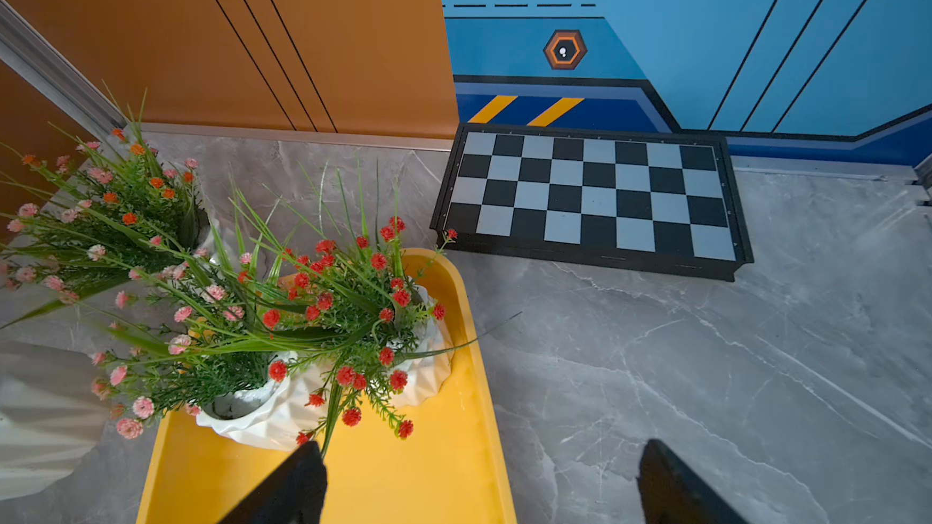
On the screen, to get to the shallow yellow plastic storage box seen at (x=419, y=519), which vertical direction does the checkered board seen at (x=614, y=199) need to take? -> down
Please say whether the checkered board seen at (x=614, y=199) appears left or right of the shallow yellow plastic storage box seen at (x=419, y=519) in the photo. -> right
